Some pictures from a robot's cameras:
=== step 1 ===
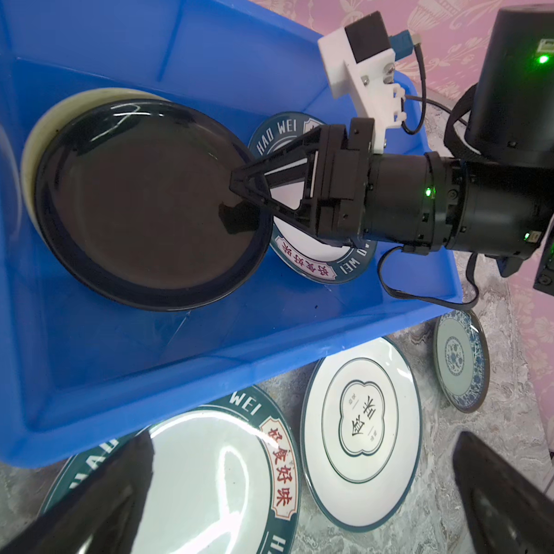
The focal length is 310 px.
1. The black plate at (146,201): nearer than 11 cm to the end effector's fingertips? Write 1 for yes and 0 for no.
0
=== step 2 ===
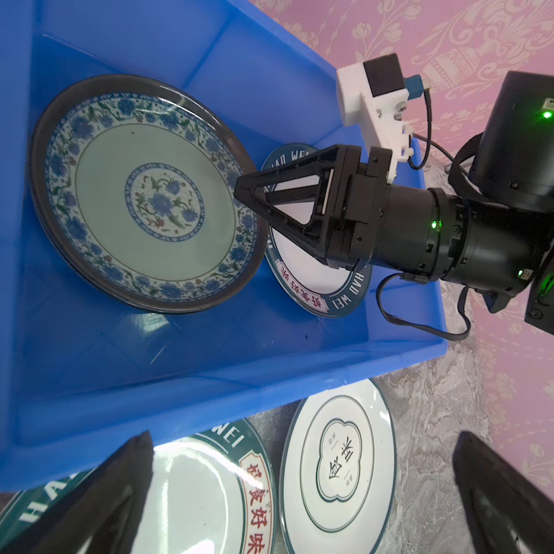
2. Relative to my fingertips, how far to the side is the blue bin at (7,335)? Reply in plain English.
Should be 9.5 cm left.
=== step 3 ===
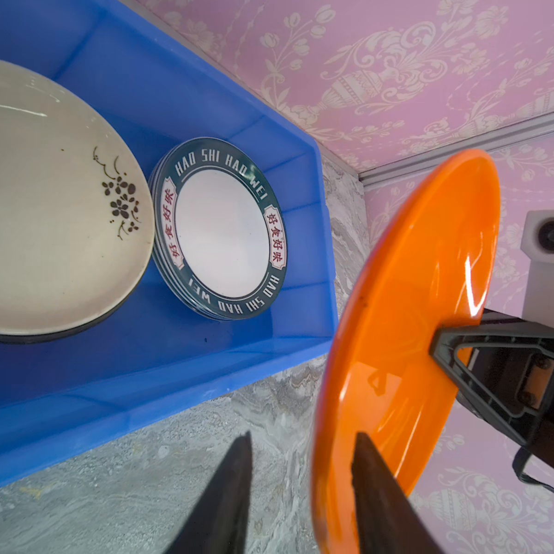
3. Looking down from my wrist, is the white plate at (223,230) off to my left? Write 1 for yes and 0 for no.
1
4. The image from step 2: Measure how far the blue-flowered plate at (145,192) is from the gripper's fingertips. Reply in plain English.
That's about 18.8 cm.
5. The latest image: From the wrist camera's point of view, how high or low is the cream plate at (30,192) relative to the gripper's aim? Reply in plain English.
That's 4.0 cm up, gripper frame.
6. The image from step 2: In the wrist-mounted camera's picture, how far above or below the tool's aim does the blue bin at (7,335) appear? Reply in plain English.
Move 2.5 cm up.
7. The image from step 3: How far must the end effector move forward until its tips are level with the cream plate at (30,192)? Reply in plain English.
14.5 cm.
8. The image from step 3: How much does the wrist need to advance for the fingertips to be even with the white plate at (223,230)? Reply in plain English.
Around 26.9 cm to go.
